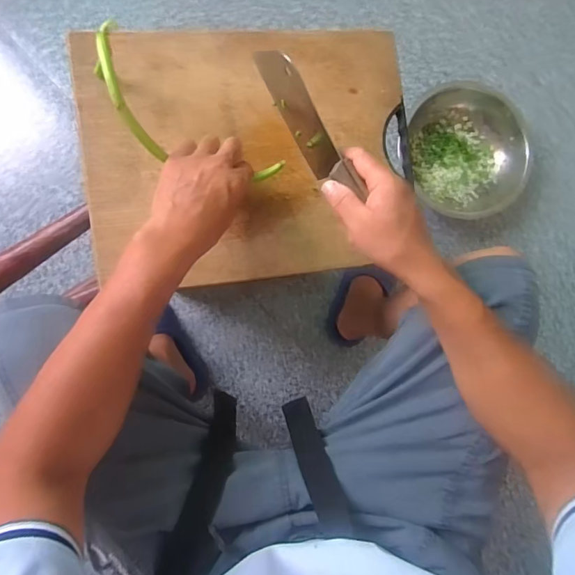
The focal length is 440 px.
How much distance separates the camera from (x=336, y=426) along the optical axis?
1.595 ft

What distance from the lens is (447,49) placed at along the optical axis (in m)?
0.959

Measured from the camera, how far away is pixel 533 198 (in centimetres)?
96.8

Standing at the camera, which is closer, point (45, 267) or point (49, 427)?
point (49, 427)

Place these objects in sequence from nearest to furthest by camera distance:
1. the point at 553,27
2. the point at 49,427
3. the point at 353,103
the point at 49,427 → the point at 353,103 → the point at 553,27

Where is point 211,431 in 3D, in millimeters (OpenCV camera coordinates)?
(-84, 160, 487)

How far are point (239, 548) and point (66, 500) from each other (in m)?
0.185

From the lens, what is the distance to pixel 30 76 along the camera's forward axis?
879mm

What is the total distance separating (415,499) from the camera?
0.454m

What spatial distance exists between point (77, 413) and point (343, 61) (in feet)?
1.602

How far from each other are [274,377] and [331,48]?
1.978ft

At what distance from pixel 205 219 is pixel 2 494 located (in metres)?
0.261

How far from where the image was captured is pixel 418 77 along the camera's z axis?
3.097 ft

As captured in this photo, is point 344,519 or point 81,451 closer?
point 81,451

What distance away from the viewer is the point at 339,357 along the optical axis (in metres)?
0.917

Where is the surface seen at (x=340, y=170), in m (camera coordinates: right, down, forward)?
(0.051, -0.111, 0.417)

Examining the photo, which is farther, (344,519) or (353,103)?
(353,103)

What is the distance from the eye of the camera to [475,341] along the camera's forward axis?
0.396 m

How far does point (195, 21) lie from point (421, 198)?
603 millimetres

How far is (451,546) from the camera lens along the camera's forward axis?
45.1 cm

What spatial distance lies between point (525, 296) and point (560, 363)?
0.627 metres

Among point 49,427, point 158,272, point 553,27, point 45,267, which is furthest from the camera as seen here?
point 553,27

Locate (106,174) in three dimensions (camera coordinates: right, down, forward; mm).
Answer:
(-200, -125, 478)
